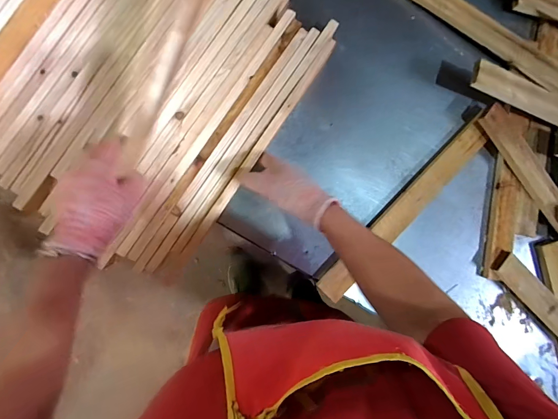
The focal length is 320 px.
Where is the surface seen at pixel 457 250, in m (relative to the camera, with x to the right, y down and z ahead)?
(0.381, 0.085, 0.682)

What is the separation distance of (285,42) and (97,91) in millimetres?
327

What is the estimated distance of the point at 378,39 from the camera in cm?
64.4

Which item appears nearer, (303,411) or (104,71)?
(303,411)

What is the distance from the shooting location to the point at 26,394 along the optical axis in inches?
13.36

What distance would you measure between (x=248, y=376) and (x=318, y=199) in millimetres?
262

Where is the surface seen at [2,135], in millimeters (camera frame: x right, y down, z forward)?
(-425, -115, 507)

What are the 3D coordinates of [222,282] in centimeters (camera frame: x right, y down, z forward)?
(-23.0, 29.5, 134.2)

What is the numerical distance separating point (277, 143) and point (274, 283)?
864 mm

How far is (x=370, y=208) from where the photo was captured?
25.32 inches

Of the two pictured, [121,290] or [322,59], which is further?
[121,290]

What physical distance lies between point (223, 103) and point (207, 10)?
0.535ft

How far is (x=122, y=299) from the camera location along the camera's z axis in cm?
131.6

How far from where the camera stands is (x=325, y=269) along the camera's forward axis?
0.63 metres

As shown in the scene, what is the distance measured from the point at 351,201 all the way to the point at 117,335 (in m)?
1.16

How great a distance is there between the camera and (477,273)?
0.68 m

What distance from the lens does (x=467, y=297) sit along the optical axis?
67.7 cm

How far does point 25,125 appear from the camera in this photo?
20.17 inches

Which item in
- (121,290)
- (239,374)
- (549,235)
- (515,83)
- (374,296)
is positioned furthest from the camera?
(121,290)

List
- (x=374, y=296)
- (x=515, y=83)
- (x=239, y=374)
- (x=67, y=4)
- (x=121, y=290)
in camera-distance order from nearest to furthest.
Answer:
(x=239, y=374) → (x=374, y=296) → (x=67, y=4) → (x=515, y=83) → (x=121, y=290)

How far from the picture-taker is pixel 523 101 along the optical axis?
0.64m

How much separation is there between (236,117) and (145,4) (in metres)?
0.24

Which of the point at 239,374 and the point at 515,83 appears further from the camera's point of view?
the point at 515,83
